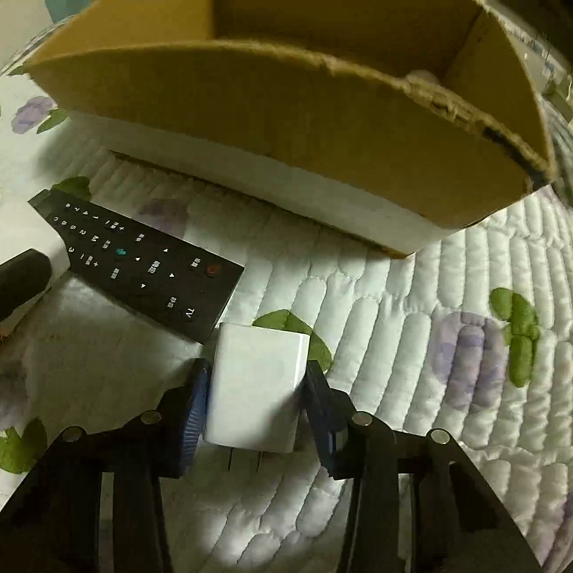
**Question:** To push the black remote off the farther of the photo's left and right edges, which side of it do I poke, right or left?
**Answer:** left

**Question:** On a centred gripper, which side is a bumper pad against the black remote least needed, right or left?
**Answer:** right

